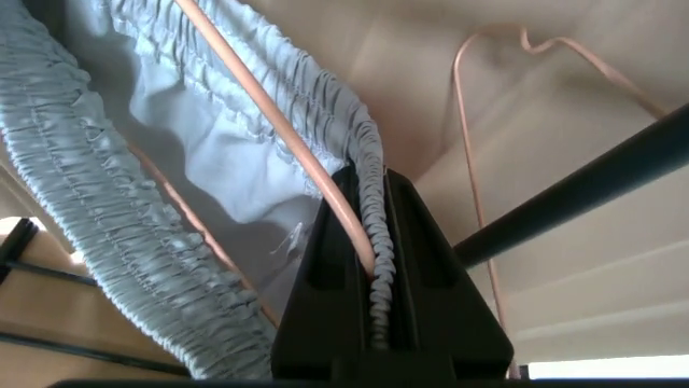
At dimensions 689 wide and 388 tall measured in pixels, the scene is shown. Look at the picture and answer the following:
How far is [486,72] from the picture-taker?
34.0cm

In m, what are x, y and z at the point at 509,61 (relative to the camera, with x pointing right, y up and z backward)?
(0.156, 0.124, -0.324)

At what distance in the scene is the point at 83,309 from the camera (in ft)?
2.765

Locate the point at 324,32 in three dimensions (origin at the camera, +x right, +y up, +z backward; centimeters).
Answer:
(-1.9, 16.2, -34.8)

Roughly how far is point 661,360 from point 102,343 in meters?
1.301

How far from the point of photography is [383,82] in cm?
38.1

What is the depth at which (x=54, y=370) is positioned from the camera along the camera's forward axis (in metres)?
0.778

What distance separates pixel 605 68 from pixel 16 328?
118.1cm

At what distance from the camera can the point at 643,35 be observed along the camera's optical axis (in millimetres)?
281

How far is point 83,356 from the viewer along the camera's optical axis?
80.4cm

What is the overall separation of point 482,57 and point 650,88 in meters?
0.165

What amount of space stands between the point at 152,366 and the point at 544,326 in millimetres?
967

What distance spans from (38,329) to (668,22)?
1197 millimetres

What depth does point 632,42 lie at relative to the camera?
11.33 inches

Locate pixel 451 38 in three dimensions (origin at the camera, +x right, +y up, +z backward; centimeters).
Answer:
(10.0, 14.5, -32.0)

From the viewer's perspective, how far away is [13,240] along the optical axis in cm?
85.5

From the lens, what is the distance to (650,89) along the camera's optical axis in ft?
1.083

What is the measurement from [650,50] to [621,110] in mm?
76
